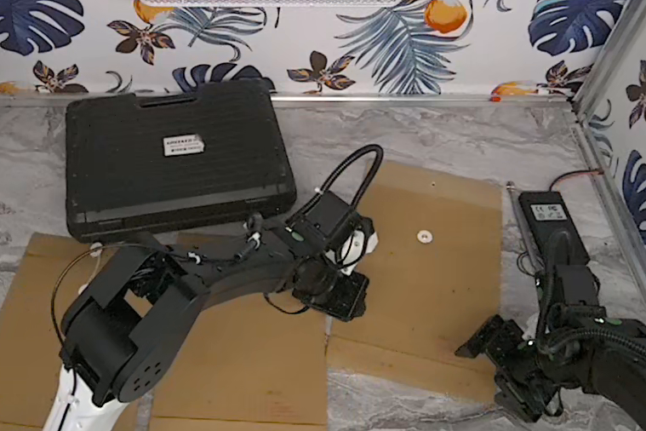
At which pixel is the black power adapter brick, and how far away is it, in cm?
(550, 215), 104.4 cm
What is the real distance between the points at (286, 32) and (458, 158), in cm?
38.7
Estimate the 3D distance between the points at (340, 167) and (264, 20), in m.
0.439
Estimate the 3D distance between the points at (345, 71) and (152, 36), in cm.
37.5
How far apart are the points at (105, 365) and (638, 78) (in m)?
1.040
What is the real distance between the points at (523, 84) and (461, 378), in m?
0.662
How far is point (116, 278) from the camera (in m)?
0.576
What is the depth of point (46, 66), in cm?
123.4
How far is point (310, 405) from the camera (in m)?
0.874
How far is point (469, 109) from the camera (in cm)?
123.1
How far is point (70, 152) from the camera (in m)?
1.073
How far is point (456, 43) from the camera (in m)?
1.178
